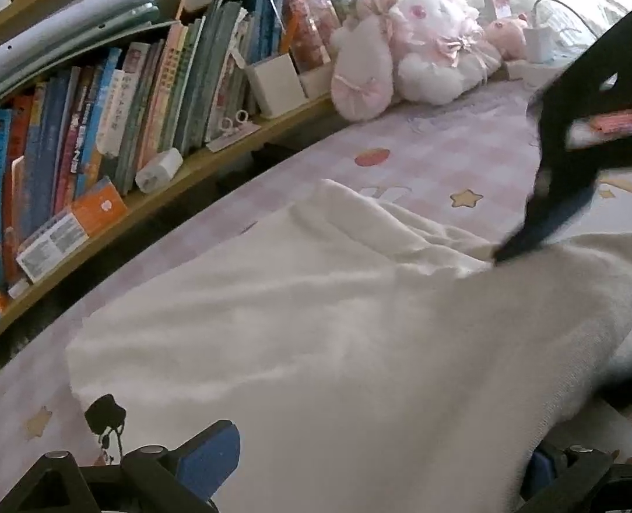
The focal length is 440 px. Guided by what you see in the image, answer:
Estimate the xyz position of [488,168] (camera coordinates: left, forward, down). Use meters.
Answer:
(-0.151, 0.363, -0.082)

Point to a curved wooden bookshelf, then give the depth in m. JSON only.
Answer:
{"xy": [182, 185], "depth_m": 0.495}

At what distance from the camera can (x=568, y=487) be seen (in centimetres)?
6.5

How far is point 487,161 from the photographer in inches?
14.74

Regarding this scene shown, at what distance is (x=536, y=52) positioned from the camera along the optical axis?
45.2cm

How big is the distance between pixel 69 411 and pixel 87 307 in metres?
0.14

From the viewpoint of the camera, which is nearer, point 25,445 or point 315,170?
point 25,445

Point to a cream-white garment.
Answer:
(344, 326)

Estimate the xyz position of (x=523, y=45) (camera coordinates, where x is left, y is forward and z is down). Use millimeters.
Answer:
(-256, 476, -286)

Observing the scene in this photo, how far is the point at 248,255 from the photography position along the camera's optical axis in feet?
1.02

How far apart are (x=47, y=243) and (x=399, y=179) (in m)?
0.40

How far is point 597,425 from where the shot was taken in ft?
0.46

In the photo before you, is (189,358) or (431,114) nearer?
(189,358)

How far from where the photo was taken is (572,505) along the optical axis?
58 millimetres

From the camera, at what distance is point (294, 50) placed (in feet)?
1.75

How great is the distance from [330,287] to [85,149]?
40.4cm

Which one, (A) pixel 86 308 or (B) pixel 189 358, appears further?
(A) pixel 86 308

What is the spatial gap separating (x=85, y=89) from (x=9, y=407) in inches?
14.24

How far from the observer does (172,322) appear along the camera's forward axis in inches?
11.16
